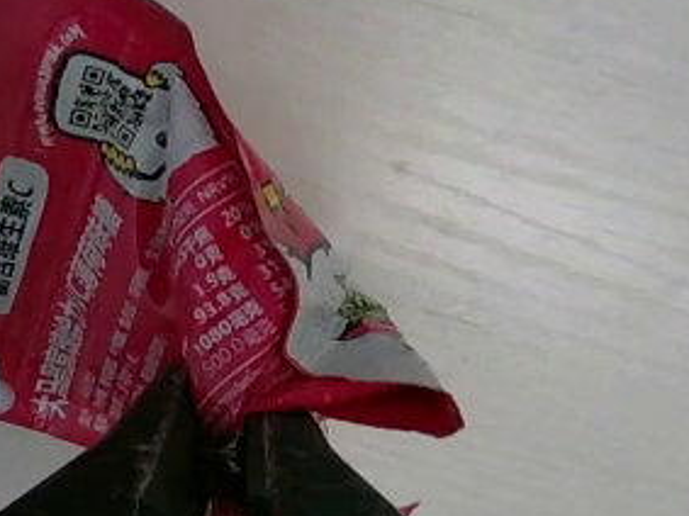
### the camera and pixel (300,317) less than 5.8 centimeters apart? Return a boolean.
False

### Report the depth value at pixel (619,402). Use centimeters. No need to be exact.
18

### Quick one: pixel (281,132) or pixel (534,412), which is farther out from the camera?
pixel (534,412)

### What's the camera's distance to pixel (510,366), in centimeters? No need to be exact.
17

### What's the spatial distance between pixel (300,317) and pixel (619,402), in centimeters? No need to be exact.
8

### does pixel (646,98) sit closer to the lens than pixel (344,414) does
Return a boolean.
False

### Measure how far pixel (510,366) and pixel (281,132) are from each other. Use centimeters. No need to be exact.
6

